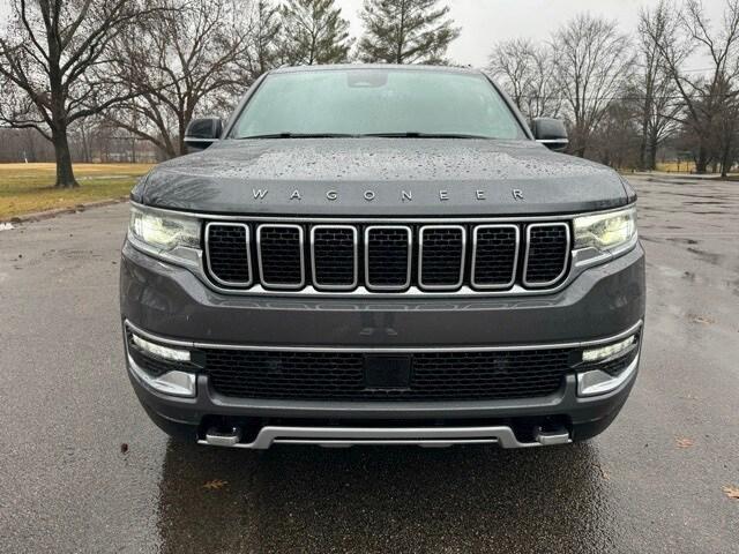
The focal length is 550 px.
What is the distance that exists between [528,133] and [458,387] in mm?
1878

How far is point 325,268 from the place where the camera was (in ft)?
6.12

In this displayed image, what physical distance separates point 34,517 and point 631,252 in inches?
102

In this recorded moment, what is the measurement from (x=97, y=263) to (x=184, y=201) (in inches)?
241

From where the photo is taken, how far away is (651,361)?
3963 millimetres

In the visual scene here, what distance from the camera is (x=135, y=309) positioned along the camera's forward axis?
6.70 ft

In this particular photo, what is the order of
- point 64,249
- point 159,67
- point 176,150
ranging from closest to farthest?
point 64,249 < point 159,67 < point 176,150

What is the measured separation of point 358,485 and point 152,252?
52.0 inches

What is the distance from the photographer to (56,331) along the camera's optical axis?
449 centimetres

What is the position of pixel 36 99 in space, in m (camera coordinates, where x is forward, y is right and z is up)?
(20.81, -12.58, 6.70)

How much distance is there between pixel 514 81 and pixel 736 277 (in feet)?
211

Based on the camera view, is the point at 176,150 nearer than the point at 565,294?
No

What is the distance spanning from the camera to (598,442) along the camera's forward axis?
112 inches

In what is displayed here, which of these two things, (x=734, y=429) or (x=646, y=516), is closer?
(x=646, y=516)

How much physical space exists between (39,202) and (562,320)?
17.4 meters

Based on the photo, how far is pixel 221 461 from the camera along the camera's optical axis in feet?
8.55

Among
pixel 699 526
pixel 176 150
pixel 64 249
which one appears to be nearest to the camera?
pixel 699 526

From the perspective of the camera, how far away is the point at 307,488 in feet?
7.88

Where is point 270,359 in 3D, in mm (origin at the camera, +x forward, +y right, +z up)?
(1918, -344, -287)

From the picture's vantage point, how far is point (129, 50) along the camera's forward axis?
2244 centimetres

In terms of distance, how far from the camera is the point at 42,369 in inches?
145

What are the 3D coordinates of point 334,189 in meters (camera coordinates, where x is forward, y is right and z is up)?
(1.87, -0.12, 0.30)

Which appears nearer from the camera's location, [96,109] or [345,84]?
[345,84]
